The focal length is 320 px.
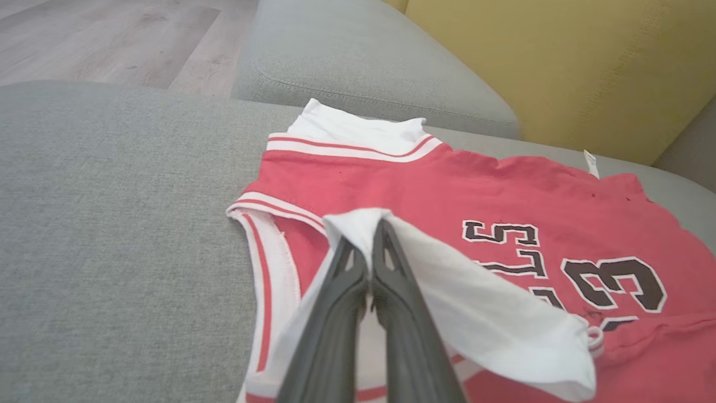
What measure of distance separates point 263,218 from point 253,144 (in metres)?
0.099

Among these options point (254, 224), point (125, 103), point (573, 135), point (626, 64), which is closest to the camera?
point (254, 224)

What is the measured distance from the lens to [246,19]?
1.948 m

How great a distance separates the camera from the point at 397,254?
0.286 feet

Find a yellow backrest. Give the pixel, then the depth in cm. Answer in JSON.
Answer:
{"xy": [570, 36], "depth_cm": 60.6}

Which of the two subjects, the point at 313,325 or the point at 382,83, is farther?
the point at 382,83

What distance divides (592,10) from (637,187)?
1.345 feet

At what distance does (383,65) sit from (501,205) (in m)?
0.430

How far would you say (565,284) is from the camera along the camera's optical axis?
0.212 m

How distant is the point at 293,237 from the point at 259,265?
0.089 feet

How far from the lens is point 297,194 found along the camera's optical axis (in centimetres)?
22.0

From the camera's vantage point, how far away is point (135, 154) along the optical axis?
23.1 cm

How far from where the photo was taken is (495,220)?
24.8 cm

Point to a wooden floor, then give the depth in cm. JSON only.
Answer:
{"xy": [80, 17], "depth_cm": 138.7}

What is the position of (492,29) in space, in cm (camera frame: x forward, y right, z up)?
(83.3, 35.8, 45.9)

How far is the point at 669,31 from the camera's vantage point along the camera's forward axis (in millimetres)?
486

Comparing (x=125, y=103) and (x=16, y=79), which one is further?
(x=16, y=79)

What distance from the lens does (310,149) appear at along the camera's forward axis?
254 millimetres

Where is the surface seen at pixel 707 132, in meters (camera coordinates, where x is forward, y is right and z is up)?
(0.616, 0.734, 0.146)
